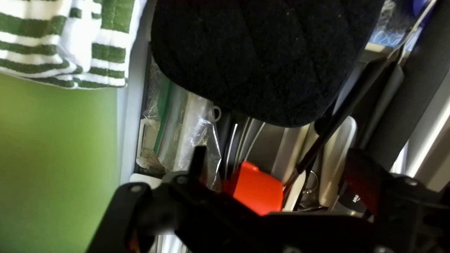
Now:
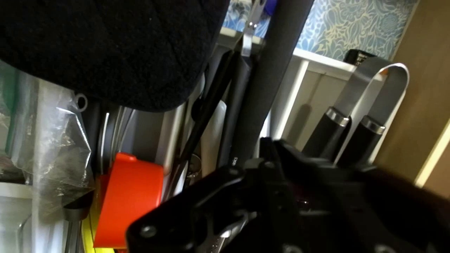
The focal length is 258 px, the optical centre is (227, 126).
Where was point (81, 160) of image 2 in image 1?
[212, 165]
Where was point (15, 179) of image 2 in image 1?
[156, 174]
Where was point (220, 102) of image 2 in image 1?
[350, 118]
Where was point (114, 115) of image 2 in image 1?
[240, 126]
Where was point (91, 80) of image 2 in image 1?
[236, 96]
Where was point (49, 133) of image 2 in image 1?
[189, 139]
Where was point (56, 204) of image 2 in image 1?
hidden
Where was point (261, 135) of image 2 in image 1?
[396, 159]
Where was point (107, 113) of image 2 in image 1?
[236, 124]
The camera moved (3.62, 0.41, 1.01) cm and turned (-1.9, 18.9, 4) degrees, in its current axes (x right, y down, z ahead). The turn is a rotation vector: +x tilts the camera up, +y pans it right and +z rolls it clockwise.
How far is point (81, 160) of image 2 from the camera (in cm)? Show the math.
In image 1: (212, 165)
Lens distortion: small
With the camera's turn undone = (212, 165) rotated by (1.9, -18.9, -4) degrees = (125, 163)
Disparity in x = 125 − 81 = 44 px
Pixels from centre = 125 − 227 = -102 px
Depth = (focal length × move right − pixels from centre × move ahead) / disparity = (258 × 3.62 − (-102) × 1.01) / 44 = (933.96 − (-103.02)) / 44 = 1036.98 / 44 = 23.6 cm
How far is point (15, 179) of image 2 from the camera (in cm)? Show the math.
In image 1: (156, 174)
Lens distortion: small
With the camera's turn undone = (156, 174) rotated by (1.9, -18.9, -4) degrees = (56, 181)
Disparity in x = 56 − 15 = 41 px
Pixels from centre = 56 − 227 = -171 px
Depth = (focal length × move right − pixels from centre × move ahead) / disparity = (258 × 3.62 − (-171) × 1.01) / 41 = (933.96 − (-172.71)) / 41 = 1106.67 / 41 = 27.0 cm
